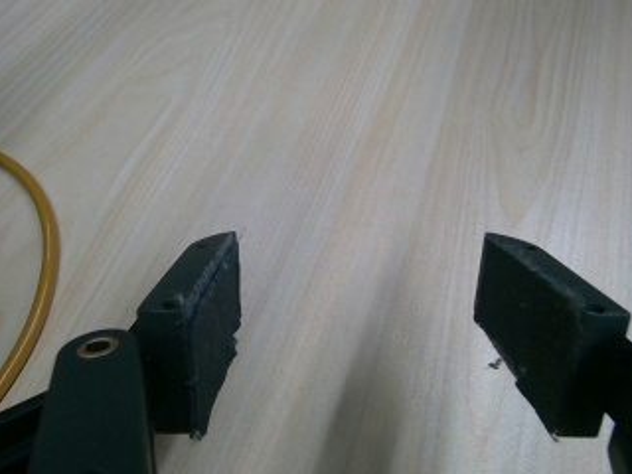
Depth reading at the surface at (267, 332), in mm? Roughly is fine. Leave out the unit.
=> 149
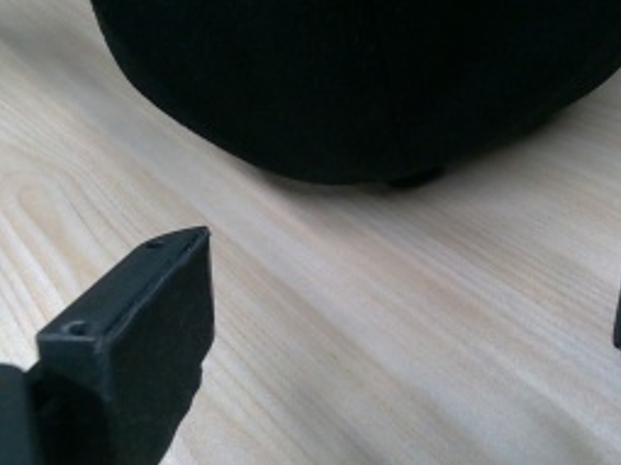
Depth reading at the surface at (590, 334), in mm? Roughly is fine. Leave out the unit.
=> 127
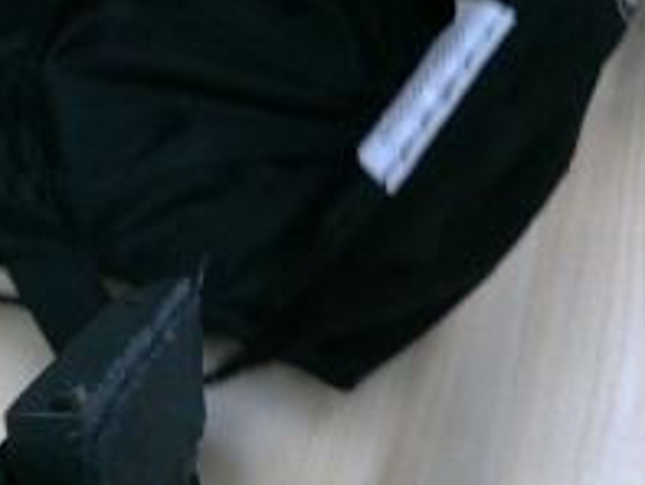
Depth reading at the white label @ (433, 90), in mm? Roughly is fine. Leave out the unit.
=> 173
